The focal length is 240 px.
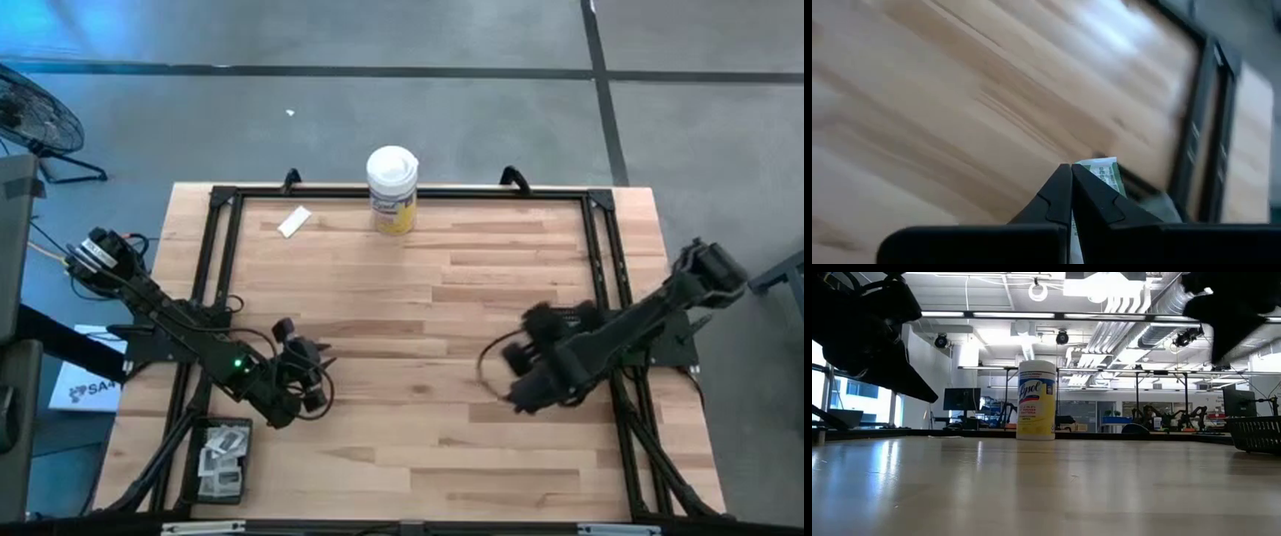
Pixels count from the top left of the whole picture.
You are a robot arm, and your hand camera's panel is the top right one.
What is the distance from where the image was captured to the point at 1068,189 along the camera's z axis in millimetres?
78

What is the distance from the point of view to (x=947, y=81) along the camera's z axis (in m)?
0.250

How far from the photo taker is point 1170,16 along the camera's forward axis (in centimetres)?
41.5

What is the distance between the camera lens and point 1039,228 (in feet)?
0.115

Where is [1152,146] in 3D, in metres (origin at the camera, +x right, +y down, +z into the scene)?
(0.139, 0.019, 0.328)

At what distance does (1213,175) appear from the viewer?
0.330 m

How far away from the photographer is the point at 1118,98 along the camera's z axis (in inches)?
13.02

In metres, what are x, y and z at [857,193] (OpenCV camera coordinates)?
(-0.161, 0.051, 0.195)

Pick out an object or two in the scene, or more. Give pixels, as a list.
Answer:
- pale-green packet (1103, 176)

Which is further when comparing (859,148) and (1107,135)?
(1107,135)

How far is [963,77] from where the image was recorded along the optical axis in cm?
25.8

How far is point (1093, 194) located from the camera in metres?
0.074

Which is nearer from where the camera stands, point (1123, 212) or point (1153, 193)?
point (1123, 212)

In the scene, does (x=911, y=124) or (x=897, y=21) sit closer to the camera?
(x=911, y=124)

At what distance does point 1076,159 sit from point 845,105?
0.231 metres

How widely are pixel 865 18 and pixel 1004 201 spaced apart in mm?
232

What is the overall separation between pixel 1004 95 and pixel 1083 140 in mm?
107

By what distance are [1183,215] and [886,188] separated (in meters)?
0.321
